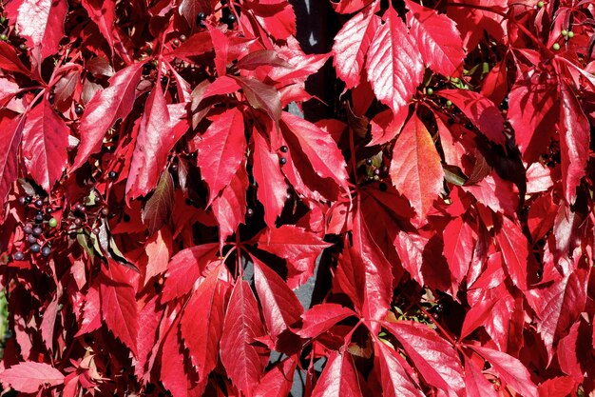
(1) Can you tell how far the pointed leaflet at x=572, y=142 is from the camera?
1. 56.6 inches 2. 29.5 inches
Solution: 2. 29.5 inches
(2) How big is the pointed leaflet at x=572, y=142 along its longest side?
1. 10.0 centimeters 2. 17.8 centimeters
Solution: 1. 10.0 centimeters
